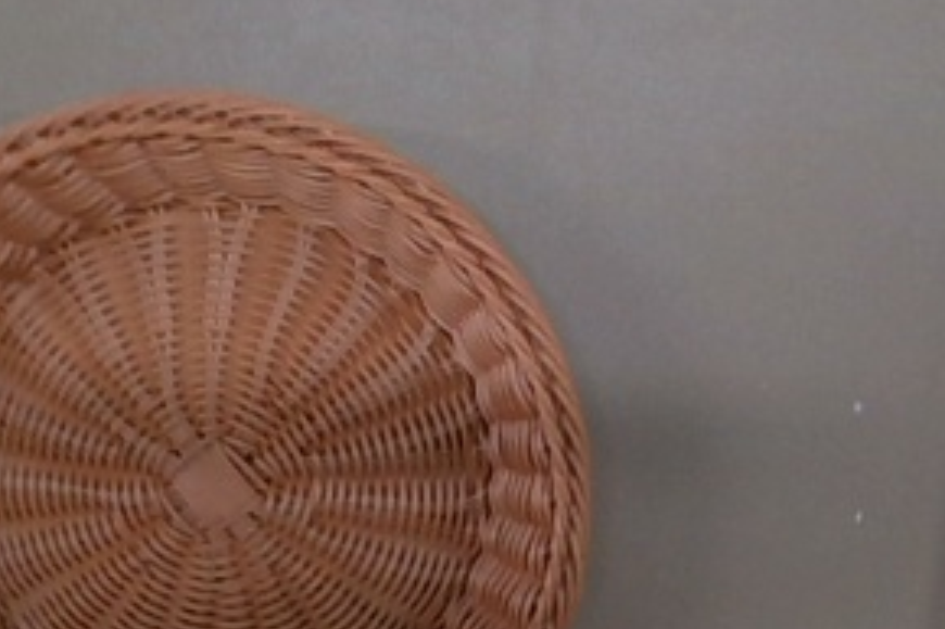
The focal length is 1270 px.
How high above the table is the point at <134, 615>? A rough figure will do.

15 millimetres

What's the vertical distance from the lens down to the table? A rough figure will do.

506 millimetres

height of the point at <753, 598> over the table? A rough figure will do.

0 millimetres

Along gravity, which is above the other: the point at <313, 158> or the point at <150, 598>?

The point at <313, 158>

